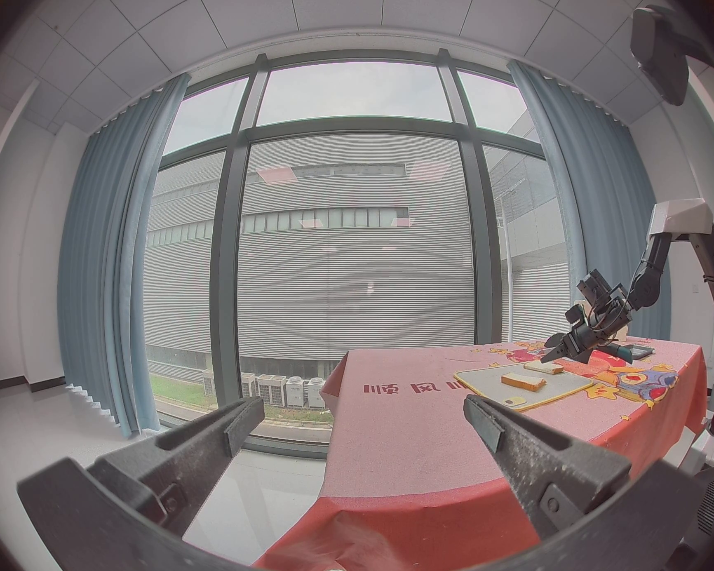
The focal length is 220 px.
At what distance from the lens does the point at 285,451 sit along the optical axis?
103.2 centimetres

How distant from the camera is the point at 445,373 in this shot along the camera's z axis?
0.44m

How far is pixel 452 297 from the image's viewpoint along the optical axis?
45.27 inches

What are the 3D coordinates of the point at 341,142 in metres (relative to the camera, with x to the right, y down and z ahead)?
(-0.094, -0.890, 1.199)

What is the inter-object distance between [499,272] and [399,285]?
0.54 metres

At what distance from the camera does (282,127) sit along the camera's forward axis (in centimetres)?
116.2

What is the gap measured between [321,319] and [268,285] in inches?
13.91

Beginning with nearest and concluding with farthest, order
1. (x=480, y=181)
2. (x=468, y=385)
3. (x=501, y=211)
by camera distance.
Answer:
(x=468, y=385) < (x=480, y=181) < (x=501, y=211)

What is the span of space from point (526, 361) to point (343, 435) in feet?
1.72

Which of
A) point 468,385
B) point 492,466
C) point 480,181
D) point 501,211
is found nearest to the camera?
point 492,466

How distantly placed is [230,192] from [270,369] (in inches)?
40.87

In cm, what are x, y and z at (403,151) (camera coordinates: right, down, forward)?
(28.6, -83.1, 119.6)

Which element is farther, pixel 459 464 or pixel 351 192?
pixel 351 192

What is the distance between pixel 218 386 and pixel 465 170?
190.4 centimetres

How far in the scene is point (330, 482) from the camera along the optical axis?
15.1 centimetres

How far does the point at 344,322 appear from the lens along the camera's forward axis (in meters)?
1.15

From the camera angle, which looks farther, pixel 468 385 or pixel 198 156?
pixel 198 156

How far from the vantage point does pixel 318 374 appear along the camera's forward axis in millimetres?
1135

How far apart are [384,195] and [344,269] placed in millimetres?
486

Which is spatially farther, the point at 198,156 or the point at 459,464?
the point at 198,156

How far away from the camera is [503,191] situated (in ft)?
3.84

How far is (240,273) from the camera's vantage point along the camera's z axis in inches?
45.88

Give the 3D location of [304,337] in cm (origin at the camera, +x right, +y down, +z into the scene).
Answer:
(-29.2, 28.3, 114.8)
